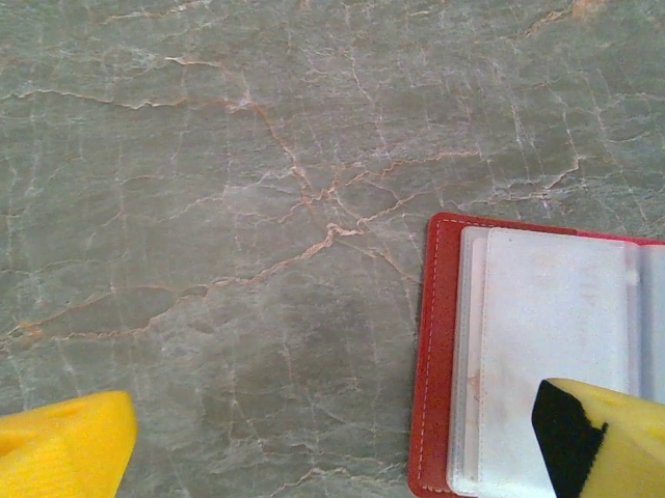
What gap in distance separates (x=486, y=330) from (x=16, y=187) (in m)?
0.195

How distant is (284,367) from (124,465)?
0.231ft

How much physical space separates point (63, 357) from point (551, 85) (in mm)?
228

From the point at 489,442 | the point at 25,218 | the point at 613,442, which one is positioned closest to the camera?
the point at 613,442

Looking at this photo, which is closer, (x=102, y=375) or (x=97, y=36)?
(x=102, y=375)

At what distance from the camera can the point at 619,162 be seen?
168 millimetres

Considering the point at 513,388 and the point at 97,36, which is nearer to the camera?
the point at 513,388

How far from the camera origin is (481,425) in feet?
0.476

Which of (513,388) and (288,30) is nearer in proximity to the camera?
(513,388)

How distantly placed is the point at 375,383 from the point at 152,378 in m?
0.085

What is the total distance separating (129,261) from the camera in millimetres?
162

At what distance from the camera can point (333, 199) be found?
166mm

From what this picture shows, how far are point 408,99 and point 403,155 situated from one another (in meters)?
0.025

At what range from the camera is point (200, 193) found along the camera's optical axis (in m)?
0.166

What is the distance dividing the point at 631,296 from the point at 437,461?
97 mm

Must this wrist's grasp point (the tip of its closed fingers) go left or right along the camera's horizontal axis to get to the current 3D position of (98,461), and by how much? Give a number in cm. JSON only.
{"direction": "left", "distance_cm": 4.7}

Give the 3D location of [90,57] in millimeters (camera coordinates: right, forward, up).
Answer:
(-103, 175, 84)

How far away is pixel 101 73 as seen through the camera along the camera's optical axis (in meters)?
0.174

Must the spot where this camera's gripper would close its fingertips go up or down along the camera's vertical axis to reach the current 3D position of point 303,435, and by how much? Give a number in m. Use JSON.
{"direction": "down", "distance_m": 0.035}

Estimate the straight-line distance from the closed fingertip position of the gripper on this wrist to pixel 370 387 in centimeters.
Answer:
6.5

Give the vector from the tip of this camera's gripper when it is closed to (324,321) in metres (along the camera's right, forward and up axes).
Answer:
(-0.002, 0.065, 0.007)

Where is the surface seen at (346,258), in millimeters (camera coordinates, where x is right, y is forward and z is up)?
(8, 162, -4)

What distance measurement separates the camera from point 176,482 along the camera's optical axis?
14.9cm

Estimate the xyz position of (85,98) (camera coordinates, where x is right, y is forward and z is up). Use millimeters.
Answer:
(-103, 173, 65)

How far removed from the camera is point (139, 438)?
0.497ft

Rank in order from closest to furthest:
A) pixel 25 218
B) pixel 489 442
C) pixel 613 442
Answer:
pixel 613 442
pixel 489 442
pixel 25 218

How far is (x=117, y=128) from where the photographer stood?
0.559 ft
